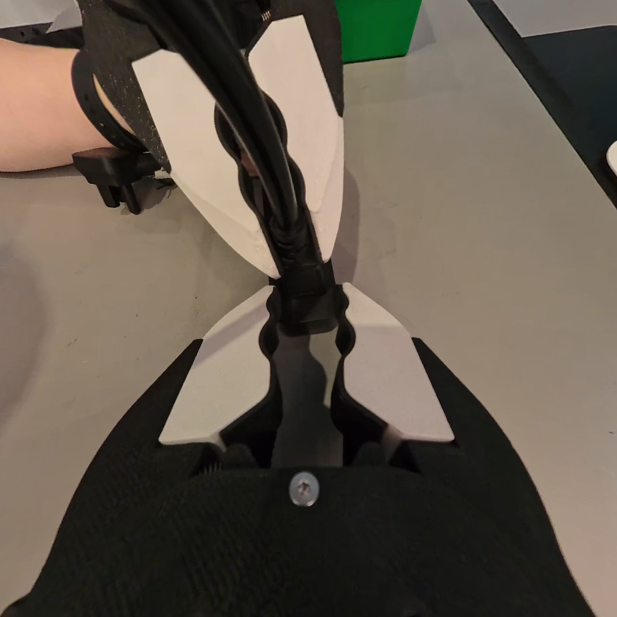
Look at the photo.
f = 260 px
Input: How far is the point at [599, 594] from where the picture was taken?
A) 5.4 centimetres B) 10.5 centimetres
Output: B
Input: I need to know if the point at [364, 300] is closer than 9 centimetres to the camera.
A) No B) Yes
Output: A
Input: Length of the straight line joining the point at [375, 351] and the point at [501, 314]?
A) 23.3 centimetres B) 11.4 centimetres
Output: B
Input: Along the viewing direction, how far away is the point at [471, 188]?
A) 19.6 centimetres B) 42.3 centimetres
Output: A
